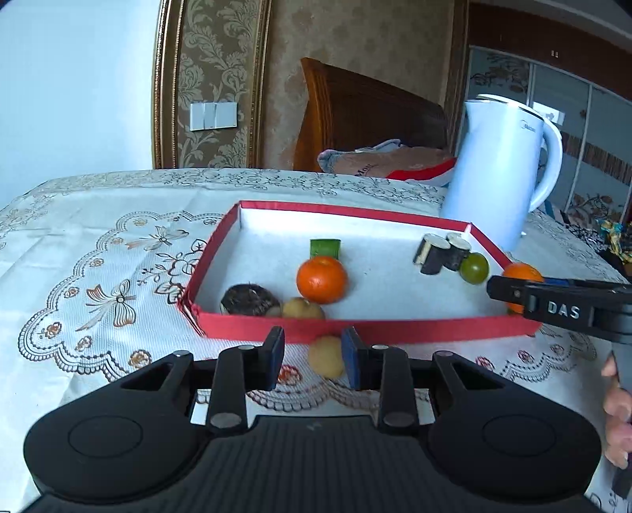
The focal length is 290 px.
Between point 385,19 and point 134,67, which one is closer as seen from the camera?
point 134,67

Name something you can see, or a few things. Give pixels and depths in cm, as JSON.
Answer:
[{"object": "wooden chair", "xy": [367, 118], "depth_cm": 136.9}, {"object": "dark fruit", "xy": [247, 299], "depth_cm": 21.0}, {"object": "small tan fruit", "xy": [301, 308], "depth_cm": 20.5}, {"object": "embroidered white cloth", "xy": [98, 284], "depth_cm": 23.4}, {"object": "green fruit", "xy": [474, 267], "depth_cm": 28.9}, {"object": "red tray", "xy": [390, 331], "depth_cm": 20.2}]

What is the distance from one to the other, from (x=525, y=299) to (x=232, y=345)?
0.20 m

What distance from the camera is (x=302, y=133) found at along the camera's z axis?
46.57 inches

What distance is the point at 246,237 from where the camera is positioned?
0.34 meters

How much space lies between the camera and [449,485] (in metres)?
0.04

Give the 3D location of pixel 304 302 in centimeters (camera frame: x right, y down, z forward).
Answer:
(-0.6, 2.8, 20.9)

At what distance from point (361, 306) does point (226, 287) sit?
4.74 inches

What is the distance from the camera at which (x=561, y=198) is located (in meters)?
2.45

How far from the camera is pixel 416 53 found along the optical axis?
1674mm

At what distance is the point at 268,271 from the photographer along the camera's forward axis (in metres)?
0.28

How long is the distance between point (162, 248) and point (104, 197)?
249mm

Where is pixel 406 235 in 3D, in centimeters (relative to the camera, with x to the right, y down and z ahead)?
(12.1, -3.5, 37.2)

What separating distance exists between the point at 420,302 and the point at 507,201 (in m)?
0.25

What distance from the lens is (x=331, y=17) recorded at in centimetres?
102.4

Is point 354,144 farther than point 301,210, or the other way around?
point 354,144

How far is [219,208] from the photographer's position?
0.41 metres

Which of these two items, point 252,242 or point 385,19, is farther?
point 385,19
